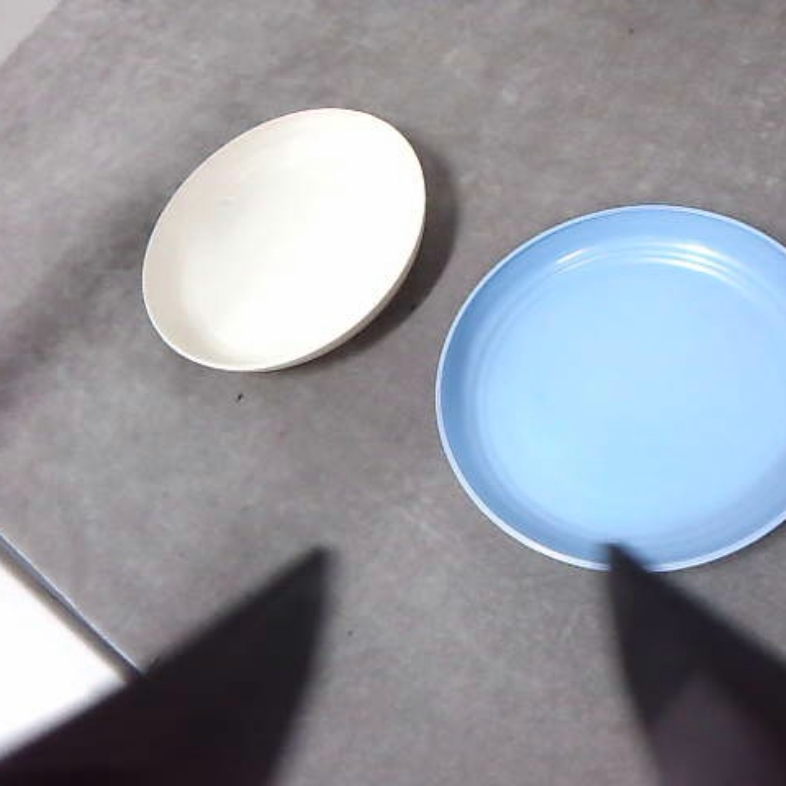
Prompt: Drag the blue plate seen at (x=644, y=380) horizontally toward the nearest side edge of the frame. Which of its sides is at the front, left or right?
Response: right

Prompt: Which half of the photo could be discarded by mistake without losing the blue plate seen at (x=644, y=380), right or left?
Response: left

